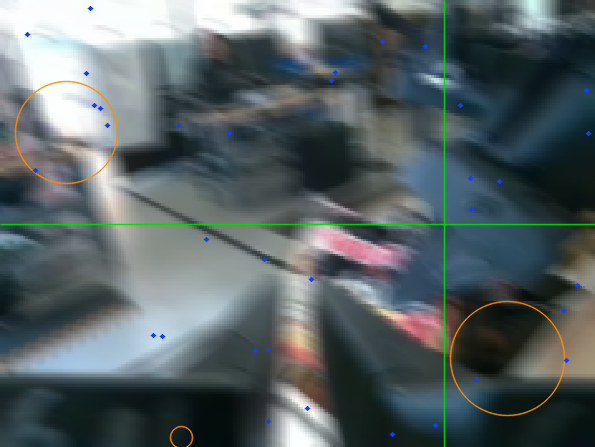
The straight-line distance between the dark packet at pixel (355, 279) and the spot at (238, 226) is 308 cm.
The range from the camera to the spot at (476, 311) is 21 cm.
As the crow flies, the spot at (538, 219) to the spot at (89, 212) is 302 cm.
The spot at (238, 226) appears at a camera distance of 325 cm.
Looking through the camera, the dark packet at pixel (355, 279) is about 22 cm away.
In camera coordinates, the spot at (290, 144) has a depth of 364 cm.
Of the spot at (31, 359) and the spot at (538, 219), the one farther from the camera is the spot at (31, 359).
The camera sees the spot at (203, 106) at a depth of 358 cm.
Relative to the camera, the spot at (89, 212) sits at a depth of 273 cm.
